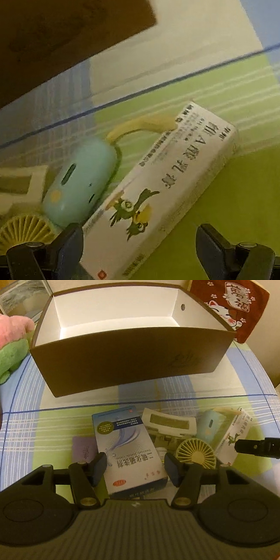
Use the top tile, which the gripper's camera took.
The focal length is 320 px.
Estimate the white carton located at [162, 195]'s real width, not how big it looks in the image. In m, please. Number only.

0.044

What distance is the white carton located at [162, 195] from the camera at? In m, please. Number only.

0.189

